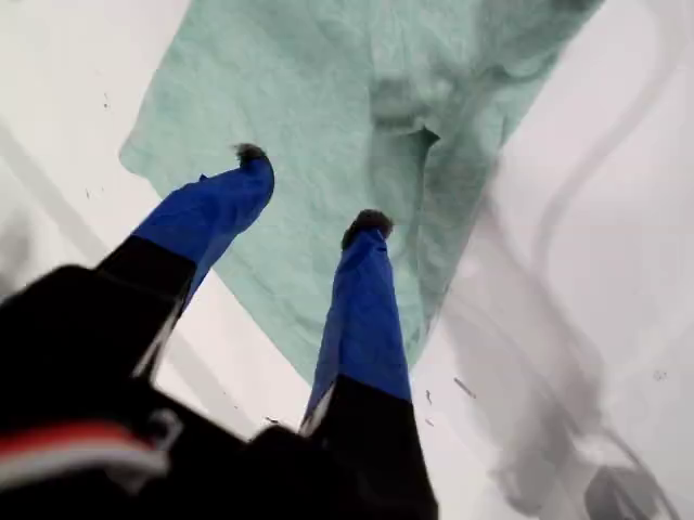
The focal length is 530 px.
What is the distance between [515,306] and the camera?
0.971 feet

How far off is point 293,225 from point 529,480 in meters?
0.211

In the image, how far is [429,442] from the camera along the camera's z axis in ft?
1.119

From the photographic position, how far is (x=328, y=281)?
349 millimetres

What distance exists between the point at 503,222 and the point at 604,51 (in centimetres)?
9.3

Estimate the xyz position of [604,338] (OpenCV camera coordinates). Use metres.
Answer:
(0.136, 0.041, 0.279)

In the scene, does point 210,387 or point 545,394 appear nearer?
point 545,394

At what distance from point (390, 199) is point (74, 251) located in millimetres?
305

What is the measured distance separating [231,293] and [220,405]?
0.321 ft

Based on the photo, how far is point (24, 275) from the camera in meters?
0.504

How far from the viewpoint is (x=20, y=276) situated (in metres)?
0.507

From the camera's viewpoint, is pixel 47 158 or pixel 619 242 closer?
pixel 619 242

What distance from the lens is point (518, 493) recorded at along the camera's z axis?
32.1 centimetres

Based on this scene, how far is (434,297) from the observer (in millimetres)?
316

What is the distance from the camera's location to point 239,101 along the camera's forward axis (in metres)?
0.339

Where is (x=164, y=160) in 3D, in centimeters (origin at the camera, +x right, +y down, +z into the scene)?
(-13.0, -7.2, 38.8)

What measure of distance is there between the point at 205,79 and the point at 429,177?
0.166m

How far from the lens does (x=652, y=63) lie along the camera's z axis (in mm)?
242

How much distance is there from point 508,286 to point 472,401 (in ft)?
0.251

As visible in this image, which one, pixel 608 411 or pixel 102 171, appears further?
pixel 102 171

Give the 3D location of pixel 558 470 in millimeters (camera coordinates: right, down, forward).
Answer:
(123, 121, 306)
